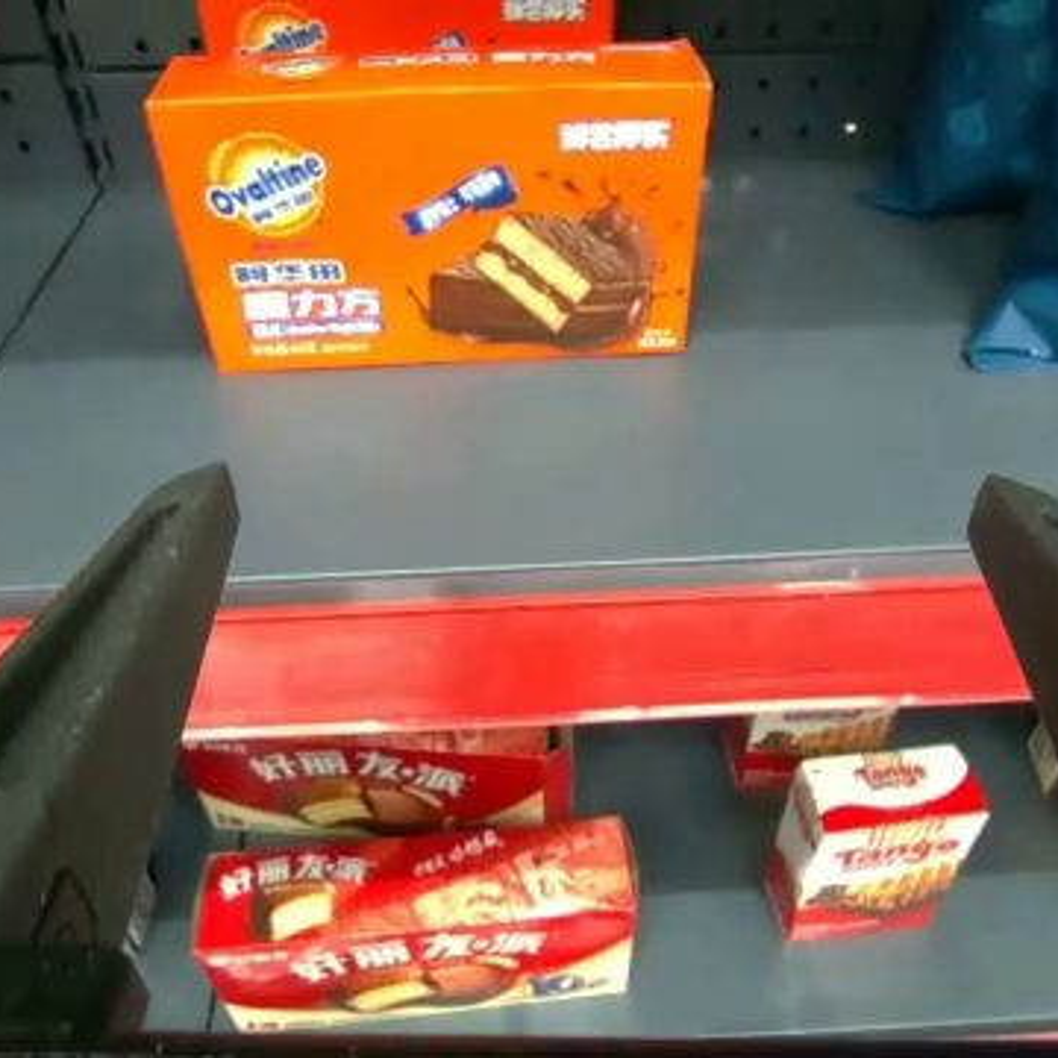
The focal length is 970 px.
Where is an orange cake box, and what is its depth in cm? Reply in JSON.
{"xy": [439, 201], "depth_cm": 33.9}
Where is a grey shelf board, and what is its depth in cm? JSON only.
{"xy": [797, 445], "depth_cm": 34.2}
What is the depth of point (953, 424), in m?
0.352
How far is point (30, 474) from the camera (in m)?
0.323
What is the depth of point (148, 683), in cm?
9.7
